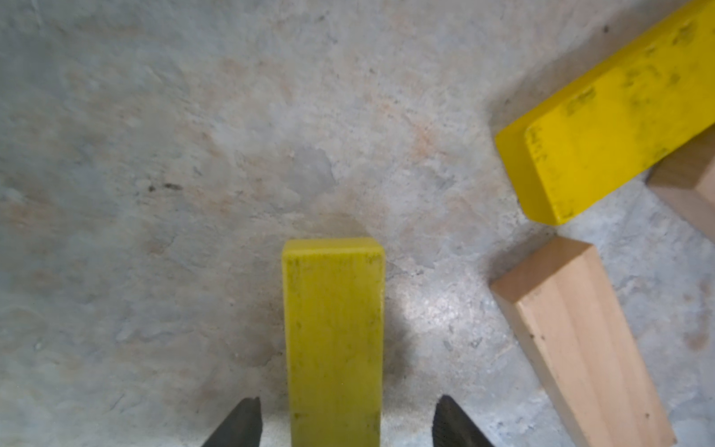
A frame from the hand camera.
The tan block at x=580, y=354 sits 98 mm from the camera.
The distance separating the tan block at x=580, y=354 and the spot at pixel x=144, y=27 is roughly 154 mm.
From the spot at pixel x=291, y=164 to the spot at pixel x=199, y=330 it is 55 mm.
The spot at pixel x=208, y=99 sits 80 mm from the camera.
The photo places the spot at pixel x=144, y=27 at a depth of 75 mm.
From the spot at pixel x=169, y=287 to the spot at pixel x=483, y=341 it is 104 mm.
